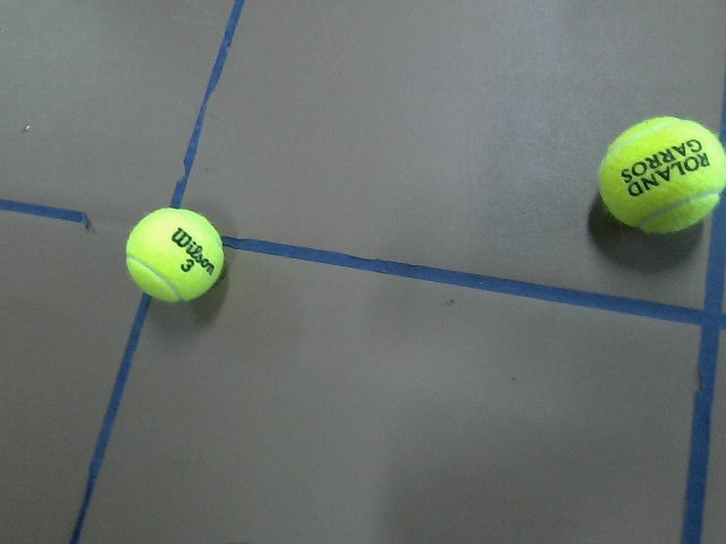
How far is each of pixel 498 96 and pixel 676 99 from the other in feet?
0.393

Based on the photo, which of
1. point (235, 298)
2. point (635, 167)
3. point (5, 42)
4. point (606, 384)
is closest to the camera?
point (635, 167)

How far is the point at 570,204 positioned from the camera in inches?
14.25

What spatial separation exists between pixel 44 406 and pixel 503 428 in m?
0.366

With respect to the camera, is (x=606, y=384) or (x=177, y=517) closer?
(x=606, y=384)

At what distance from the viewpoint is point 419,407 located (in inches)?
14.00

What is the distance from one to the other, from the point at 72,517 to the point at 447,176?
38.8cm

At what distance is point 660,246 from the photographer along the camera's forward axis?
341 mm

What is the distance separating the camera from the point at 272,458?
0.373 metres

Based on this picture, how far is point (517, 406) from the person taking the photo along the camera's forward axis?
0.340m

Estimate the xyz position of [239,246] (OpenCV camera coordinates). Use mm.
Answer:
(-100, -19, 421)

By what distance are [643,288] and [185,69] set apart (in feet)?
1.376

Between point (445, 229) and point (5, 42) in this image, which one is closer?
point (445, 229)

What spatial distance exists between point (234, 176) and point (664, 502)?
38.0cm

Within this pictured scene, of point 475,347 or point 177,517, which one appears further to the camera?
point 177,517

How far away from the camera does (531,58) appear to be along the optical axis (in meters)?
0.394

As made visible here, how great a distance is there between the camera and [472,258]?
1.215ft

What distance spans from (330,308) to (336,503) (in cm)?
13.4

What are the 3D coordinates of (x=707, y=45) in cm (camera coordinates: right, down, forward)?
(23.9, -15.7, 36.3)

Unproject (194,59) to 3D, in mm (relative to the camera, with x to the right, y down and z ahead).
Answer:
(-155, -193, 479)

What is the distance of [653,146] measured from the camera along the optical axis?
295 mm

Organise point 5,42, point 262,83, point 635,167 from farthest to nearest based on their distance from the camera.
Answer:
1. point 5,42
2. point 262,83
3. point 635,167

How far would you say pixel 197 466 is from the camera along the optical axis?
0.386 meters
